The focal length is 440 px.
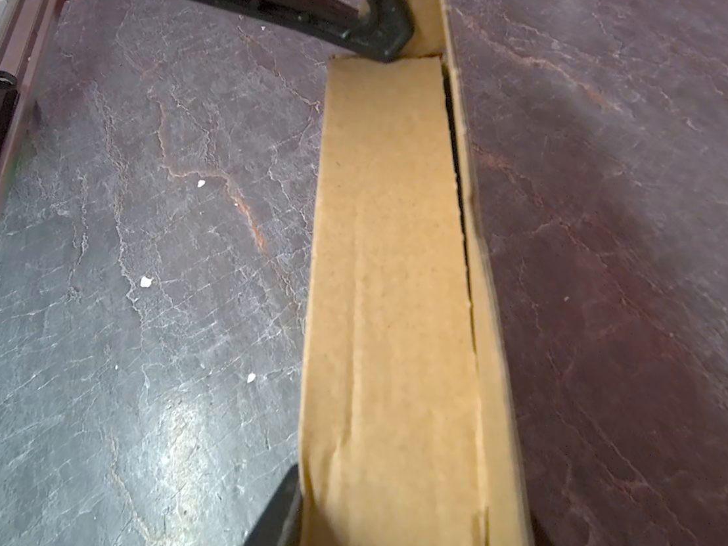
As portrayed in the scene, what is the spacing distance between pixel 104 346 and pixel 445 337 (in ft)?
0.826

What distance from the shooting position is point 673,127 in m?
0.295

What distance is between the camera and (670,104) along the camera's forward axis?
0.305 m

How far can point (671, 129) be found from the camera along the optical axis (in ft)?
0.965

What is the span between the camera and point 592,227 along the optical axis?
26.7 centimetres

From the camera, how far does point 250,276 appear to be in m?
0.287

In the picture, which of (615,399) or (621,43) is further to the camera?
(621,43)

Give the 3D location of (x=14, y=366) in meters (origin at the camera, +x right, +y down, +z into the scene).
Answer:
(-0.206, 0.051, 0.281)

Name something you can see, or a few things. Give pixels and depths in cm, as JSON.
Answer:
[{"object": "box", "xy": [387, 267], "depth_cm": 10.8}]

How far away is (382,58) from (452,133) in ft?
0.117

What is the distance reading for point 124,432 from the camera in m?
0.251

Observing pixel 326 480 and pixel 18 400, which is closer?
pixel 326 480

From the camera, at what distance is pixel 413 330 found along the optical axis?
0.099m

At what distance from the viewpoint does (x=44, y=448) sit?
0.254 metres

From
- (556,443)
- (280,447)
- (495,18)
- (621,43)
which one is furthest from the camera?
(495,18)

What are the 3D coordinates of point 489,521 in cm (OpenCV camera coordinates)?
(2.1, 3.8, 7.4)

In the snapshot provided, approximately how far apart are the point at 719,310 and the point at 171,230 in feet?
1.116

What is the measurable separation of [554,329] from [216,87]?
0.334 m
